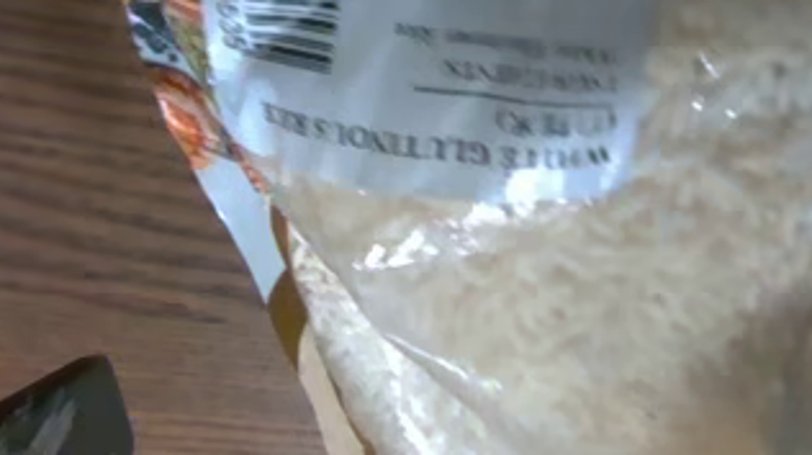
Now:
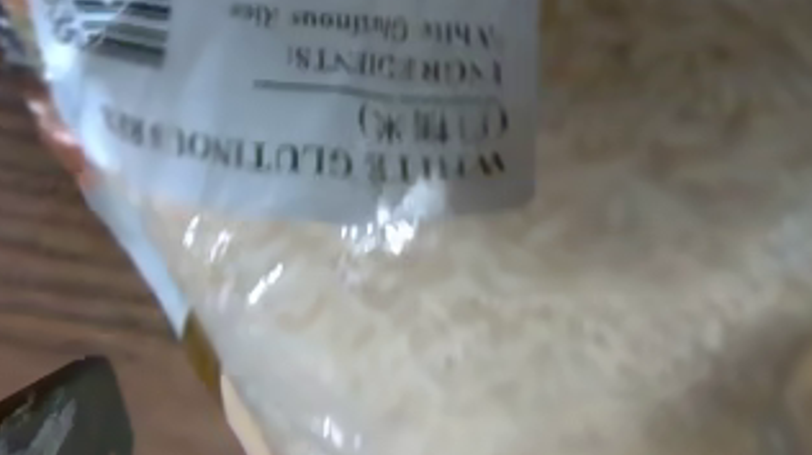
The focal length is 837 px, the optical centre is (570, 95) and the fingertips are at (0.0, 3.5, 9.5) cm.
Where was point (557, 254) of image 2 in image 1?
[636, 229]
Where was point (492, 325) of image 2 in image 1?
[574, 287]
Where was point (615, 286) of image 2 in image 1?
[678, 256]
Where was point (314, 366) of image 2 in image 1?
[418, 321]
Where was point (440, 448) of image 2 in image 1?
[517, 391]
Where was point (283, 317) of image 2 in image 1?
[399, 279]
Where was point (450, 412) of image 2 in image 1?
[529, 360]
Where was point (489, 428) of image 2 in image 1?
[560, 374]
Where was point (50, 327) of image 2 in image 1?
[149, 293]
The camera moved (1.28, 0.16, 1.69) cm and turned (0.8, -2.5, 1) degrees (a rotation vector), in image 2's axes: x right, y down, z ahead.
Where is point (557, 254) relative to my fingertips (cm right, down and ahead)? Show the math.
In image 1: (636, 229)
Lens distortion: small
Corrected for the turn = (636, 229) rotated by (-0.8, 2.5, -1) degrees = (676, 240)
Parallax in x = 676 - 557 = 119 px
Pixels from centre = 676 - 570 = 106 px
Depth = (focal length * move right - pixels from centre * move ahead) / parallax = (837 * 1.28 - 106 * 1.69) / 119 = (1071.36 - 179.14) / 119 = 892.22 / 119 = 7.5 cm
Right of the camera = (x - centre x) * depth / focal length = (557 - 570) * 7.5 / 837 = -0.1 cm
Down from the camera = (y - centre y) * depth / focal length = (254 - 95) * 7.5 / 837 = 1.4 cm
From the fingertips = (right, down, depth) - fingertips = (-0.1, 1.4, 7.5) - (0.0, 3.5, 9.5) = (-0.1, -2.1, -2.0) cm
Would closing now pinch that exact spot? no
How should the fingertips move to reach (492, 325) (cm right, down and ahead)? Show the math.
In image 1: (574, 287)
Lens distortion: small
Corrected for the turn = (574, 287) rotated by (-0.8, 2.5, -1) degrees = (614, 299)
Parallax in x = 614 - 492 = 122 px
Pixels from centre = 614 - 570 = 44 px
Depth = (focal length * move right - pixels from centre * move ahead) / parallax = (837 * 1.28 - 44 * 1.69) / 122 = (1071.36 - 74.36) / 122 = 997 / 122 = 8.2 cm
Right of the camera = (x - centre x) * depth / focal length = (492 - 570) * 8.2 / 837 = -0.8 cm
Down from the camera = (y - centre y) * depth / focal length = (325 - 95) * 8.2 / 837 = 2.3 cm
From the fingertips = (right, down, depth) - fingertips = (-0.8, 2.3, 8.2) - (0.0, 3.5, 9.5) = (-0.8, -1.2, -1.3) cm
Would closing now pinch that exact spot? maybe
